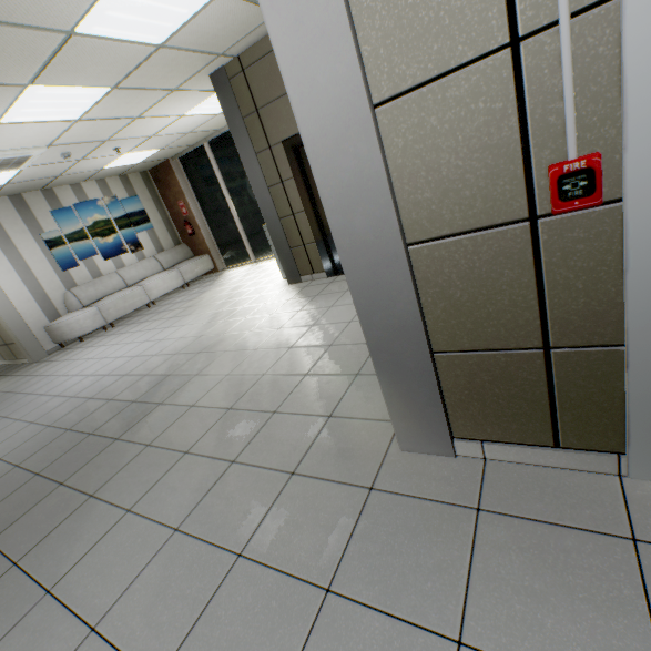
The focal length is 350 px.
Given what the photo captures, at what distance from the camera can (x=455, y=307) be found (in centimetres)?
147

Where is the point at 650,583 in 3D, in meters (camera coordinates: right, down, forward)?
(1.02, 0.81, 1.14)

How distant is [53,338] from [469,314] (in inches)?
358

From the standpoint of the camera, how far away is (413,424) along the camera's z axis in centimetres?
183

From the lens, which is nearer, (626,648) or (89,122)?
(626,648)

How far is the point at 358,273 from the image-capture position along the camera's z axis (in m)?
1.55

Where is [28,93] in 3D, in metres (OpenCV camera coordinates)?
(-3.22, -2.51, 3.77)

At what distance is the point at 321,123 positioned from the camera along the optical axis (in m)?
1.32

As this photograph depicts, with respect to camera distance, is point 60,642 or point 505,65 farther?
point 60,642

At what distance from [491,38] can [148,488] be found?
2.87m

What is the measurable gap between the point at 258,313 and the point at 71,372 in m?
3.38

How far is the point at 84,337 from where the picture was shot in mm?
8160

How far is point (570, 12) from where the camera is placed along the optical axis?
0.95 metres

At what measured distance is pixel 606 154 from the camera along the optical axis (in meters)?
1.05

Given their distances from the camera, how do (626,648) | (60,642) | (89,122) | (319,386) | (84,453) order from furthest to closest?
(89,122)
(84,453)
(319,386)
(60,642)
(626,648)

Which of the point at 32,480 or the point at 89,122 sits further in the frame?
the point at 89,122

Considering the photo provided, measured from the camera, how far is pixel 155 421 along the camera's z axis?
319cm

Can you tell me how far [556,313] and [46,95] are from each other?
544 centimetres

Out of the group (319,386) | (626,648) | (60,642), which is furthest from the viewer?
(319,386)

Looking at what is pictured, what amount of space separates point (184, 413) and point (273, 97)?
4316 mm

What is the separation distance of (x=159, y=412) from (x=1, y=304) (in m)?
6.36

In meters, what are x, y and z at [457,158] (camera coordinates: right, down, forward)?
(0.44, -0.56, 1.21)

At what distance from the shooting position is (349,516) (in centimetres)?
169
